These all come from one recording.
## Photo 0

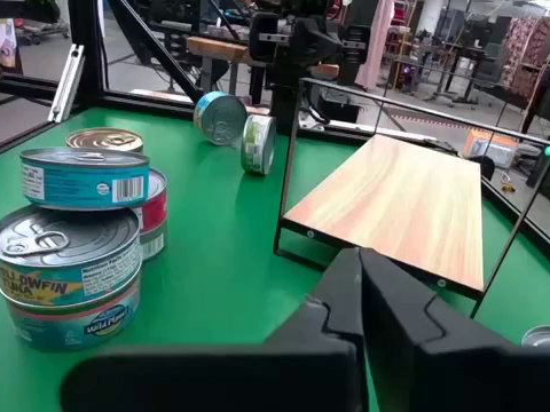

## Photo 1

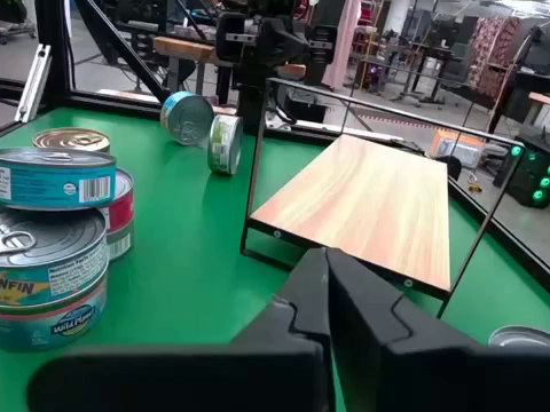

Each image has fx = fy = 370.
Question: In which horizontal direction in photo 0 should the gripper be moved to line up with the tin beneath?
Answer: Left

